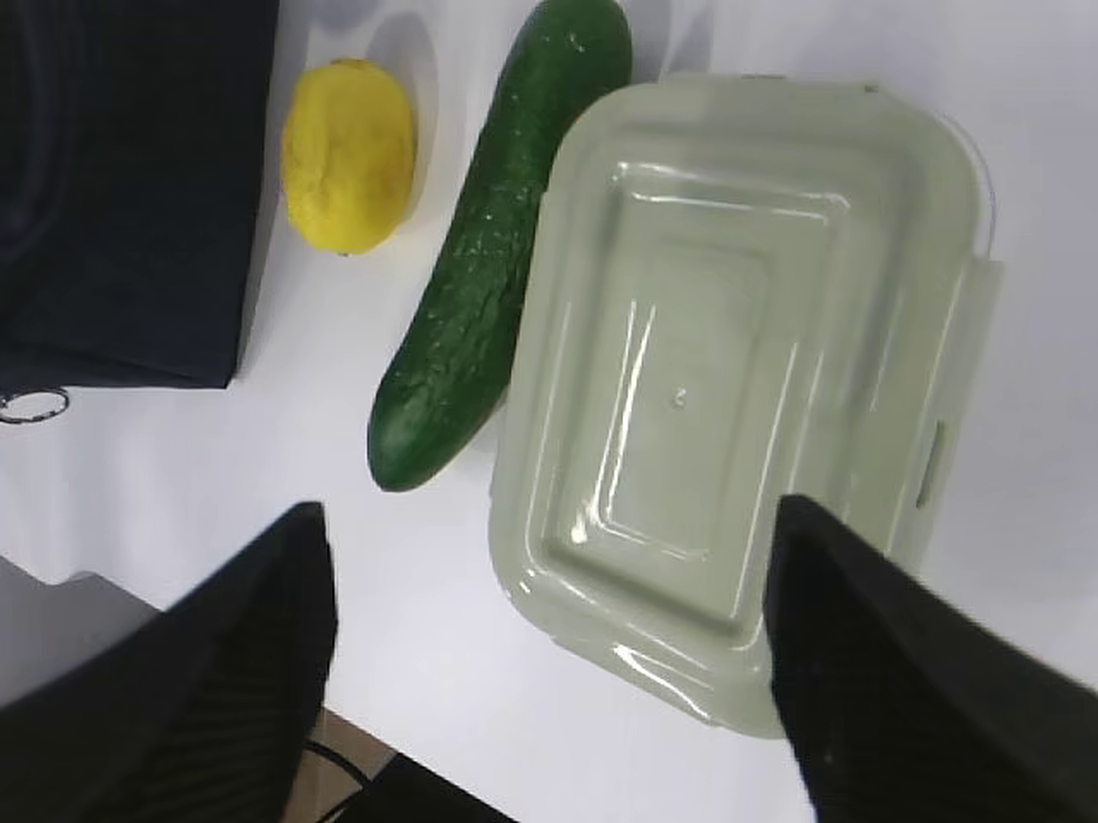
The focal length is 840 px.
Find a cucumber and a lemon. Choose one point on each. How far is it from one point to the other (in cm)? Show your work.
Cucumber: pixel (443, 384), depth ≈ 26.4 cm
Lemon: pixel (349, 136), depth ≈ 28.7 cm
Gap in the image plane ≈ 9.1 cm
Depth gap = 28.7 - 26.4 = 2.3 cm
Total distance = sqrt(gap in the image plane^2 + depth gap^2) = sqrt(9.1^2 + 2.3^2) = 9.4 cm
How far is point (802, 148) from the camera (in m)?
0.170
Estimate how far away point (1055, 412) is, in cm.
19.6
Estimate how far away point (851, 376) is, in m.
0.165
